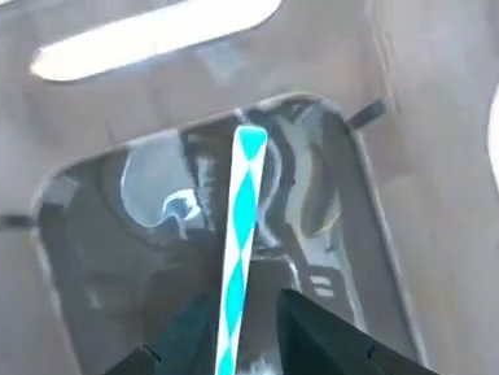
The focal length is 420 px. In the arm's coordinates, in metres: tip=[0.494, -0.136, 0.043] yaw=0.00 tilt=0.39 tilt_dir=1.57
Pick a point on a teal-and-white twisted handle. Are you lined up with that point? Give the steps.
Teal-and-white twisted handle: pixel (250, 135)
Where the gripper would land: (240, 295)
Error right in the image ≈ 0.004 m
Error up in the image ≈ 0.057 m
Image right, in the arm's axes = (cos(yaw), sin(yaw)) = (cos(0.00), sin(0.00)) = (1.000, 0.000)
Image up, in the arm's axes = (-sin(yaw), cos(yaw)) = (0.000, 1.000)
Move = error right × image right + error up × image up = 0.004 × (1.000, 0.000) + 0.057 × (0.000, 1.000) = (0.004, 0.057) m
New position = tip + move = (0.494, -0.136) + (0.004, 0.057) = (0.498, -0.079) m
Length of the move = √(0.004² + 0.057²) = 0.057 m
Lined up (within 0.02 m)? 0.057 ≥ 0.02, so no
